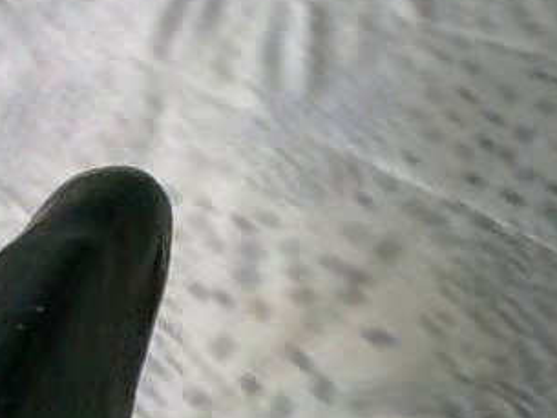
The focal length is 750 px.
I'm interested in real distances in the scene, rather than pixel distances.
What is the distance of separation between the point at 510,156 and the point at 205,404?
0.136m

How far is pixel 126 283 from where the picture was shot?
88mm

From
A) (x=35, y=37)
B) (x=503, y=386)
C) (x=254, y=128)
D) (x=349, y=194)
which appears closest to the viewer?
(x=503, y=386)

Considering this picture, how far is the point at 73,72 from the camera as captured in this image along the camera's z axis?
0.423 metres

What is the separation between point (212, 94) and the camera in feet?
1.181

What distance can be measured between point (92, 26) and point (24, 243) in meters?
0.411

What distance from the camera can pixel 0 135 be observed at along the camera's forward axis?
38.9 centimetres

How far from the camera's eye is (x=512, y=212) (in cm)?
24.3

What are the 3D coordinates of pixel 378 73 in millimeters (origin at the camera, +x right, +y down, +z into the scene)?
(45, -61, 332)

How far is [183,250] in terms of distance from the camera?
0.914ft

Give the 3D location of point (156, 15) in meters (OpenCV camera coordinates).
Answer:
(-0.072, -0.116, 0.450)

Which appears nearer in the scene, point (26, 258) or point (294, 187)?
point (26, 258)

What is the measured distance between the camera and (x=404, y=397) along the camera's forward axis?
0.204m

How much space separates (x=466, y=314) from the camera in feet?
0.715

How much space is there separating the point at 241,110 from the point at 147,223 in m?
0.249

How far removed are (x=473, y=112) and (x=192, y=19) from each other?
0.671ft

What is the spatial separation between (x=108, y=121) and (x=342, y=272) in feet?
0.564

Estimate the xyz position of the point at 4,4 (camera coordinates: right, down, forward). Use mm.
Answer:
(-191, -144, 540)

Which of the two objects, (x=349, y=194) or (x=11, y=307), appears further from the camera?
(x=349, y=194)

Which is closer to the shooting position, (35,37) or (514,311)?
(514,311)

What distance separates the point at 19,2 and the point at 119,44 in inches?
5.77

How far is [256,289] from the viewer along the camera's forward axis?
0.252 metres

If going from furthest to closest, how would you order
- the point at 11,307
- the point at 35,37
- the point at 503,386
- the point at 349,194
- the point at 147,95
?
the point at 35,37, the point at 147,95, the point at 349,194, the point at 503,386, the point at 11,307
